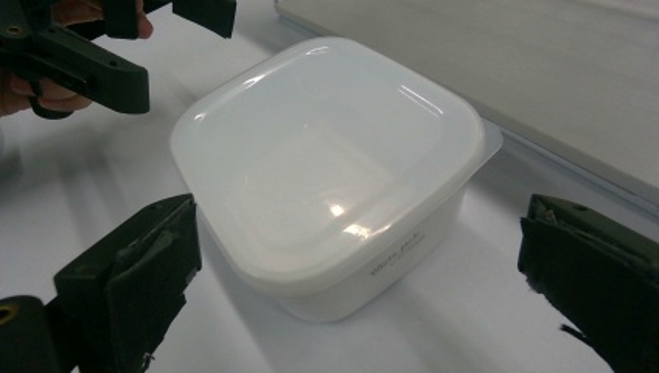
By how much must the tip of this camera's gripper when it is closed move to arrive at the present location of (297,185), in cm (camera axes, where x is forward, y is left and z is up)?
(1.8, 2.1, 0.7)

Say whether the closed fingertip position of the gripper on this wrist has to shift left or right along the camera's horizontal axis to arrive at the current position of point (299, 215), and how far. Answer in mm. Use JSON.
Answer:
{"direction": "left", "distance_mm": 20}

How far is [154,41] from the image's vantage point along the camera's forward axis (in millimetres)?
371

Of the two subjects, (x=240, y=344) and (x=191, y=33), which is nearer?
(x=240, y=344)

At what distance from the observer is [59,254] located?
0.218m

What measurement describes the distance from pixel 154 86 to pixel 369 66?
0.787 ft

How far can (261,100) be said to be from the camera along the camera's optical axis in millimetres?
166

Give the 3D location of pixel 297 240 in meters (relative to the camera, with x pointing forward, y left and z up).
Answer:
(0.116, 0.011, -0.018)

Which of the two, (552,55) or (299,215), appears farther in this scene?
(552,55)

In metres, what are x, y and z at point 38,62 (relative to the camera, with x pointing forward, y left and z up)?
(0.145, 0.125, 0.053)

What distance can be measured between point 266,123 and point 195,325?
110 millimetres

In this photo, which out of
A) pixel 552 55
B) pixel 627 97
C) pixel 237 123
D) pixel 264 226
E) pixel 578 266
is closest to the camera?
pixel 578 266

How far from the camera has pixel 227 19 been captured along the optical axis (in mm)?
207

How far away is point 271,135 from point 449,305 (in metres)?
0.112

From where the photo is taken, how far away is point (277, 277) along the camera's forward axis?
0.109 m

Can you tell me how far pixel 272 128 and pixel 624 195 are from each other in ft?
0.569

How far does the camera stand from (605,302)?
2.66 inches

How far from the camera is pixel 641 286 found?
0.061 metres

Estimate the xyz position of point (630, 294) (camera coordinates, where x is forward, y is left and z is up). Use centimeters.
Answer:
(6.3, -5.6, -2.0)

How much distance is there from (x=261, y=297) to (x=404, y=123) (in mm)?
112

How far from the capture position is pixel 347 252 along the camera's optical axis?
11.0 centimetres

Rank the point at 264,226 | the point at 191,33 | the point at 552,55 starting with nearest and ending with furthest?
the point at 264,226, the point at 552,55, the point at 191,33

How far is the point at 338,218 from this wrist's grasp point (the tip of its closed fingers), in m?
0.009

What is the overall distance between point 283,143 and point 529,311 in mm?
130

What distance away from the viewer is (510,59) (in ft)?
0.719

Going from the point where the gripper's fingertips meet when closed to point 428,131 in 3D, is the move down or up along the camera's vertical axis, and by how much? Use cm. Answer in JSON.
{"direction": "up", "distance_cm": 2.8}

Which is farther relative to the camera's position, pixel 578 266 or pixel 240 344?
pixel 240 344
